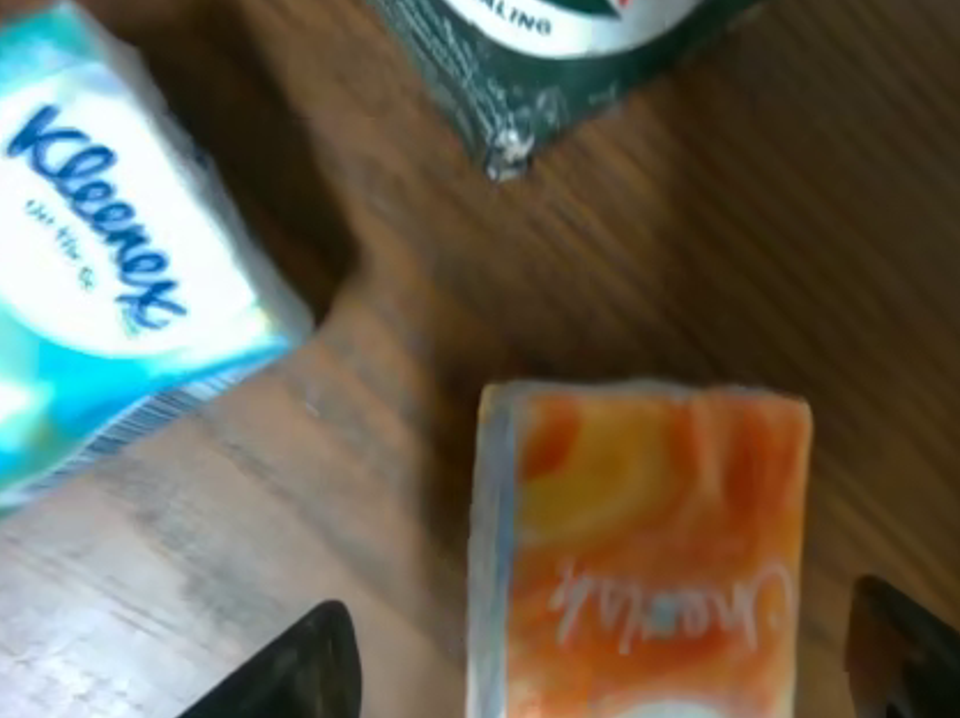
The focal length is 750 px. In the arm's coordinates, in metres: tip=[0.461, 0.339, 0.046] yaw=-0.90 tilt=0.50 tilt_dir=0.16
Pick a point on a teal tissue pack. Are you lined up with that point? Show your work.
Teal tissue pack: at (26, 272)
Going straight down, the gripper lands at: (557, 621)
Error right in the image: about -0.068 m
Error up in the image: about 0.048 m
Image right, in the arm's axes = (cos(yaw), sin(yaw)) = (cos(-0.90), sin(-0.90)) = (0.622, -0.783)
Image up, in the arm's axes = (-sin(yaw), cos(yaw)) = (0.783, 0.622)
Move = error right * image right + error up * image up = -0.068 * (0.622, -0.783) + 0.048 * (0.783, 0.622) = (-0.005, 0.083) m
New position = tip + move = (0.461, 0.339) + (-0.005, 0.083) = (0.456, 0.422) m
Length of the move = sqrt((-0.005)^2 + 0.083^2) = 0.083 m
Lined up (within 0.02 m)? 0.083 >= 0.02, so no
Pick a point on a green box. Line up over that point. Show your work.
Green box: at (572, 28)
Going straight down, the gripper lands at: (557, 621)
Error right in the image: about 0.002 m
Error up in the image: about 0.089 m
Image right, in the arm's axes = (cos(yaw), sin(yaw)) = (cos(-0.90), sin(-0.90)) = (0.622, -0.783)
Image up, in the arm's axes = (-sin(yaw), cos(yaw)) = (0.783, 0.622)
Move = error right * image right + error up * image up = 0.002 * (0.622, -0.783) + 0.089 * (0.783, 0.622) = (0.071, 0.054) m
New position = tip + move = (0.461, 0.339) + (0.071, 0.054) = (0.532, 0.393) m
Length of the move = sqrt(0.071^2 + 0.054^2) = 0.089 m
Lined up to begin with (within 0.02 m)? 0.089 >= 0.02, so no
